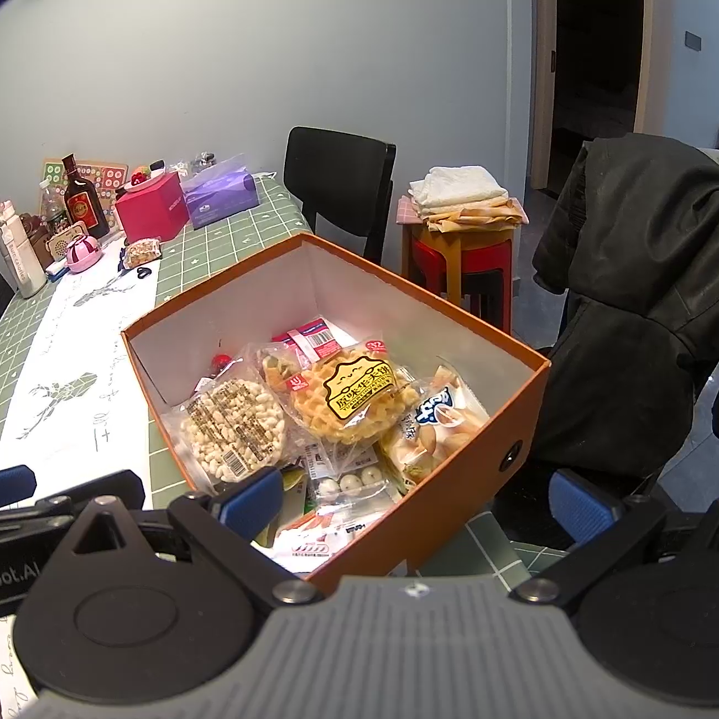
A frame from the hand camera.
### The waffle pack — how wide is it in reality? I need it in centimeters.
9.5 centimeters

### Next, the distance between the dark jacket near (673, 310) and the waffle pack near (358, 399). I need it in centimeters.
44.4 centimeters

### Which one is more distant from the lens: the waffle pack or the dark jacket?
The dark jacket

